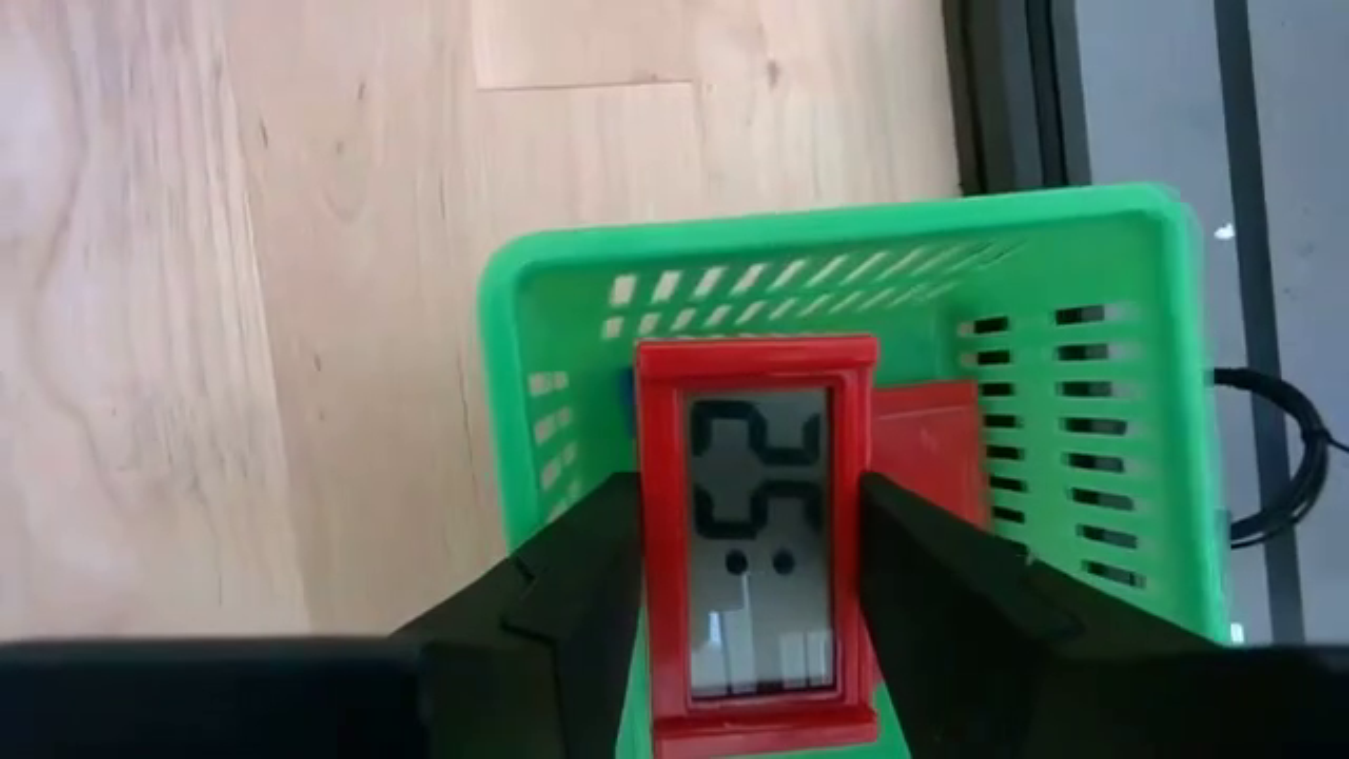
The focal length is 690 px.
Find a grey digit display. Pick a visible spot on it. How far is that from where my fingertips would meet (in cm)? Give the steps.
Where the fingertips would meet: at (746, 499), depth ≈ 10.9 cm
Grey digit display: at (761, 625), depth ≈ 10.1 cm
Forward = object depth − fingertip depth = 10.1 − 10.9 = -0.8 cm
Right of the fingertips ≈ 0.2 cm
Down from the fingertips ≈ 1.7 cm
Total distance = √(forward² + right² + down²) = √((-0.8)² + 0.2² + 1.7²) = 1.9 cm
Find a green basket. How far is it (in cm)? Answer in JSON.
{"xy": [1023, 294], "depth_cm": 13.5}
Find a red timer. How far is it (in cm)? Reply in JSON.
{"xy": [751, 403], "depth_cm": 10.0}
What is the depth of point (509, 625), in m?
0.061
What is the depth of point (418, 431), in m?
0.145
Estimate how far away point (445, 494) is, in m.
0.146
